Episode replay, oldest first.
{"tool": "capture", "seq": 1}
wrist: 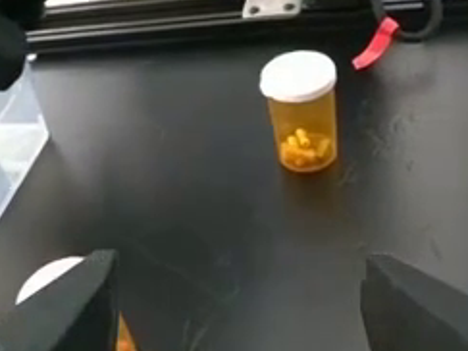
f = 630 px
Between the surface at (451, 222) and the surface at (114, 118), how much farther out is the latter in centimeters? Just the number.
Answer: 13.1
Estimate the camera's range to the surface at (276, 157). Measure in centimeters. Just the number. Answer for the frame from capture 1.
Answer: 42.8
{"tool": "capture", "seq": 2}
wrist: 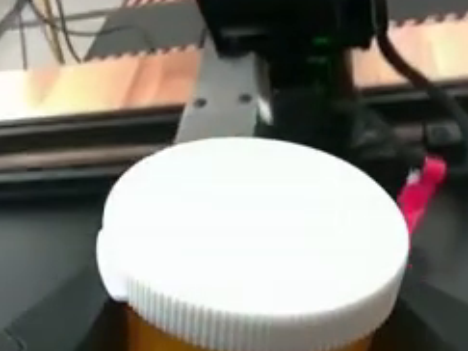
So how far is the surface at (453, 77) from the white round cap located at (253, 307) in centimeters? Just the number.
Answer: 35.5
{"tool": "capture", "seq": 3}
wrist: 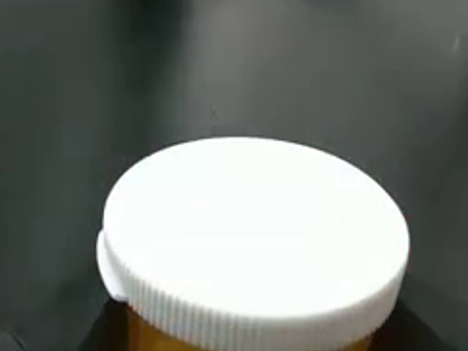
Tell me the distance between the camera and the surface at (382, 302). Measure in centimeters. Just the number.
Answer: 8.2
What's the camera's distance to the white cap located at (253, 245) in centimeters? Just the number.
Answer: 8.6
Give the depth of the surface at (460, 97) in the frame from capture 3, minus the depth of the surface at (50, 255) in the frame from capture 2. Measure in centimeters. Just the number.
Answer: 6.4
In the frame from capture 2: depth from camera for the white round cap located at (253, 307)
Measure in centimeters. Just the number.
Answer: 7.7
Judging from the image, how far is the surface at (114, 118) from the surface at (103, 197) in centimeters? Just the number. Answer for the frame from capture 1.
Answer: 9.1
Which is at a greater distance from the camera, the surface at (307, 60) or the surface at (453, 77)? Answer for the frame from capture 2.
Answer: surface at (453, 77)
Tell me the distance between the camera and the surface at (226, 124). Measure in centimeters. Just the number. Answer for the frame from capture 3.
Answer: 37.5
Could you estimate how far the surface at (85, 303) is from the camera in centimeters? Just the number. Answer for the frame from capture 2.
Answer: 8.2
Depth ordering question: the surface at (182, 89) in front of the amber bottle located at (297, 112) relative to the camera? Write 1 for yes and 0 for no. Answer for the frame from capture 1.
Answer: 0
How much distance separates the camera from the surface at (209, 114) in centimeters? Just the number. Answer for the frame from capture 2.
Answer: 40.6
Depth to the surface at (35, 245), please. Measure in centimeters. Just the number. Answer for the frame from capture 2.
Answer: 36.9
